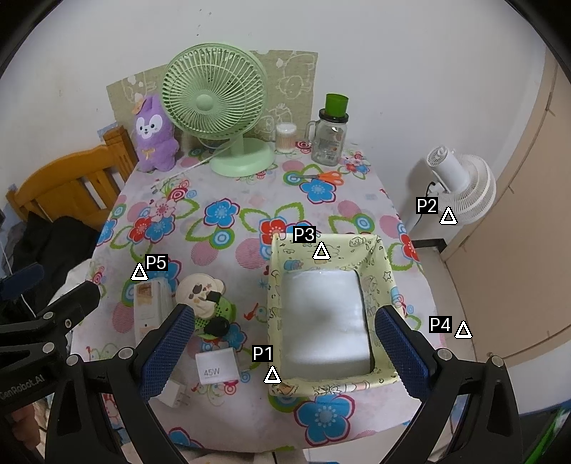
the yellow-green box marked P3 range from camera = 31.2 cm
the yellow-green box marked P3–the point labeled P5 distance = 33.9 cm
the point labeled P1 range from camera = 19.2 cm
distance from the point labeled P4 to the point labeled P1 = 143.9 cm
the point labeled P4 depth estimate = 96.4 cm
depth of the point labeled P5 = 35.8 cm
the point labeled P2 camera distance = 59.8 cm
